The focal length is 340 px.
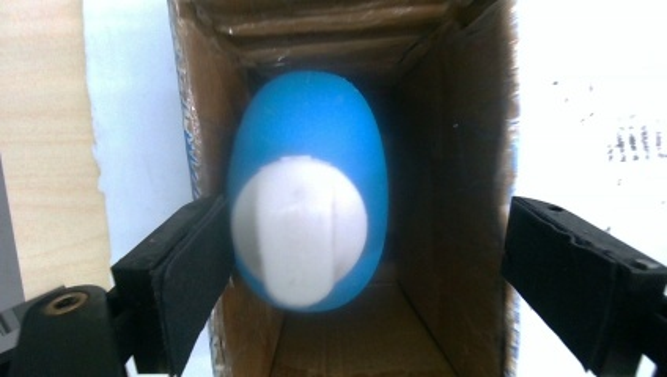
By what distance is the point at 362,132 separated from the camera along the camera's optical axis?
9.6 cm

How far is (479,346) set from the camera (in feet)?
0.439

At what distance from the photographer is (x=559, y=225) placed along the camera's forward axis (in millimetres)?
75

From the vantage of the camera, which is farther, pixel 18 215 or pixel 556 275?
pixel 18 215

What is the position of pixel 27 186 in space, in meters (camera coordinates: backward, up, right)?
(-0.278, 0.002, -0.251)

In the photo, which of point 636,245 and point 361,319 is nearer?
point 361,319

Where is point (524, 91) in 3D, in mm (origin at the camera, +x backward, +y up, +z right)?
(-280, 80, 157)

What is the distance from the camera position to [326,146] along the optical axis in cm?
8.8

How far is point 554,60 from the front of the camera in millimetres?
280

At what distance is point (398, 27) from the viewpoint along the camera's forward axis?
0.145 metres

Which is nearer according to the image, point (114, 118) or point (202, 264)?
point (202, 264)

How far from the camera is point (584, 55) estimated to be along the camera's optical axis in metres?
0.281

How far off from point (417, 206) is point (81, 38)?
0.949 feet

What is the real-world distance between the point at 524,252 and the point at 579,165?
0.261 m

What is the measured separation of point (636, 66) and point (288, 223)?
35.3 centimetres

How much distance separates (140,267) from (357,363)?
138mm

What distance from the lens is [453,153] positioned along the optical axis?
146 mm
